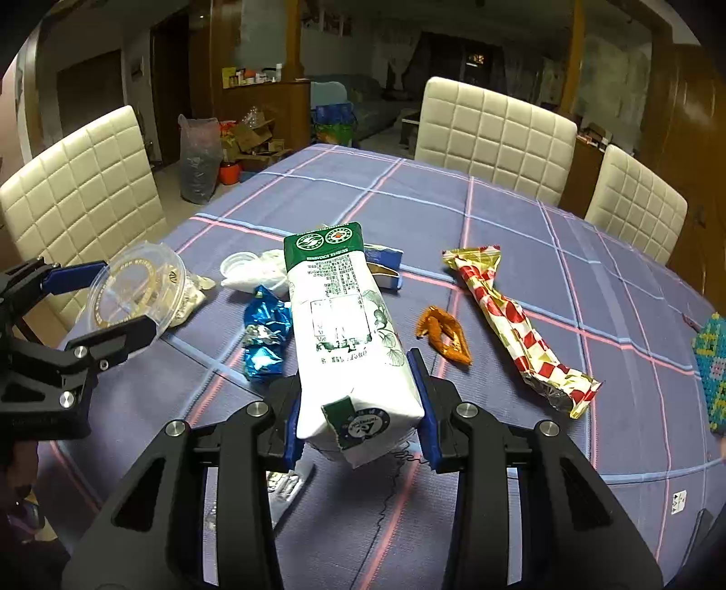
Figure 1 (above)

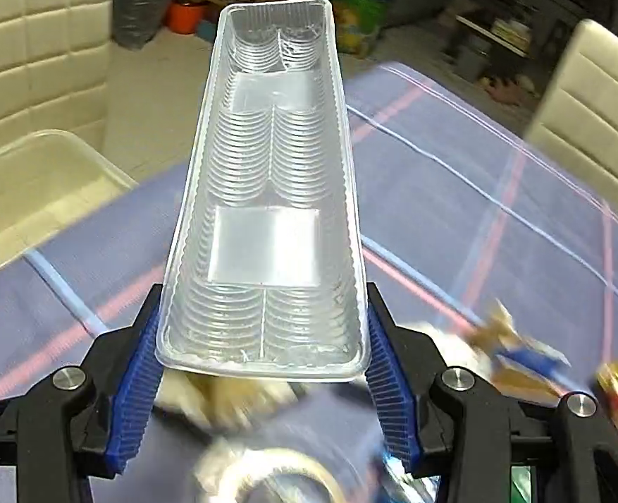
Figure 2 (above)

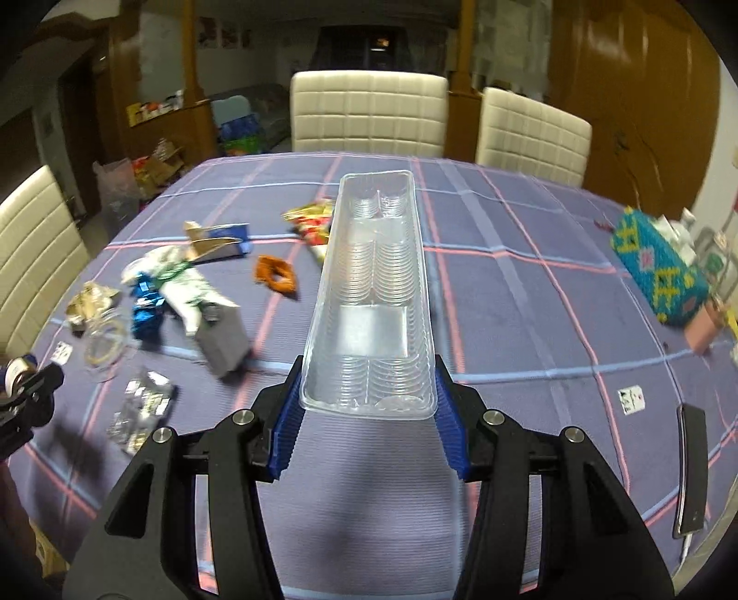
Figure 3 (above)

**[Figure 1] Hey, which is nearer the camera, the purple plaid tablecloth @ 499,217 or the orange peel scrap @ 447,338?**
The orange peel scrap.

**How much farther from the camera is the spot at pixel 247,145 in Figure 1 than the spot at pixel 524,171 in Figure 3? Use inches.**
49.8in.

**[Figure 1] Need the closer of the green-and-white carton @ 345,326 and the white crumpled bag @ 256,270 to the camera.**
The green-and-white carton.

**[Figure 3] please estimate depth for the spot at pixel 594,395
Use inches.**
7.2in.

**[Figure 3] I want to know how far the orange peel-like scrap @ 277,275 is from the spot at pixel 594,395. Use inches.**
12.7in.

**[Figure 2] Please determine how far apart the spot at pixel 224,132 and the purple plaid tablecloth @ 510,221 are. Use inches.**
12.8in.

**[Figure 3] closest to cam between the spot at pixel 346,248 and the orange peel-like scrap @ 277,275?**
The spot at pixel 346,248.

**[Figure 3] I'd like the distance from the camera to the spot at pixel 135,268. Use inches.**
9.7in.

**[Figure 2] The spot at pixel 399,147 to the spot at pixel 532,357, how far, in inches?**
9.5in.

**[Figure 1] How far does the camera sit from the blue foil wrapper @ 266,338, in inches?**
7.2in.

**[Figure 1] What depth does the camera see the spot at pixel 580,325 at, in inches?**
9.6in.

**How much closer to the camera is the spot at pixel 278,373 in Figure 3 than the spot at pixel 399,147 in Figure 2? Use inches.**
8.4in.

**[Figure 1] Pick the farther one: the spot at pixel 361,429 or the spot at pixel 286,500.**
The spot at pixel 286,500.

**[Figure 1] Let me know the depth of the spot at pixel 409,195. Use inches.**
16.2in.

